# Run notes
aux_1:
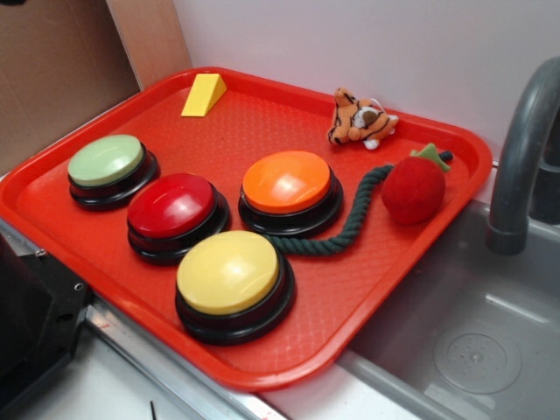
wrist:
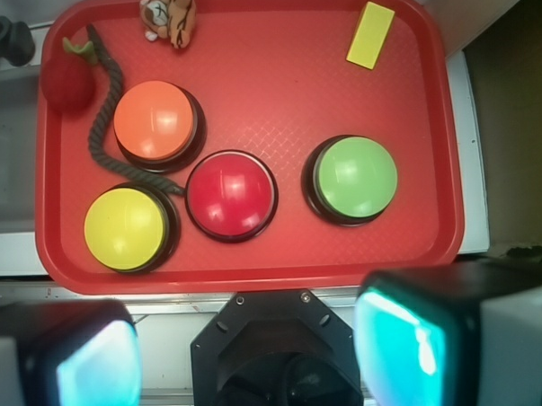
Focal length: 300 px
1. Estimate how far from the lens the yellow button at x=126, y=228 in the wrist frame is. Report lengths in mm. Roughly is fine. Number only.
227
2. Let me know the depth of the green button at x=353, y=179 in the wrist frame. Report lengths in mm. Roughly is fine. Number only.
265
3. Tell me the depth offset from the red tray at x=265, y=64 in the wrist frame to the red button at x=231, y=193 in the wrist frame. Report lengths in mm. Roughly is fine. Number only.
-46
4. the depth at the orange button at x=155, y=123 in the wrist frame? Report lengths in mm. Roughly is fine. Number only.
245
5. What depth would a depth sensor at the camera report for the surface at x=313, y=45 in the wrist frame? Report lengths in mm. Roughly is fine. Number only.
299
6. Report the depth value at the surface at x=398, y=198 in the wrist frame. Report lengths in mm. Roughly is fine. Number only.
295
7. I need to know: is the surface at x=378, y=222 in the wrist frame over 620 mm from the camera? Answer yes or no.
no
